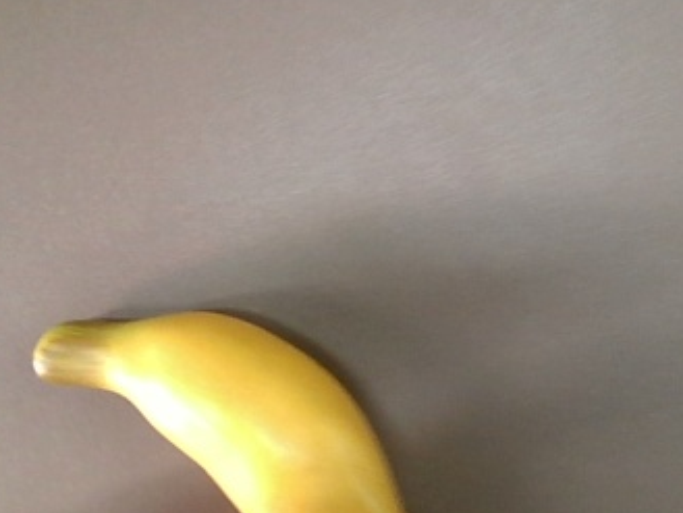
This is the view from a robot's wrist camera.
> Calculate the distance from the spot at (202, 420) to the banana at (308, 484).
30 mm
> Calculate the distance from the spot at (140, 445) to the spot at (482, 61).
139 mm
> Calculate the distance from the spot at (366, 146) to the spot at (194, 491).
106 mm
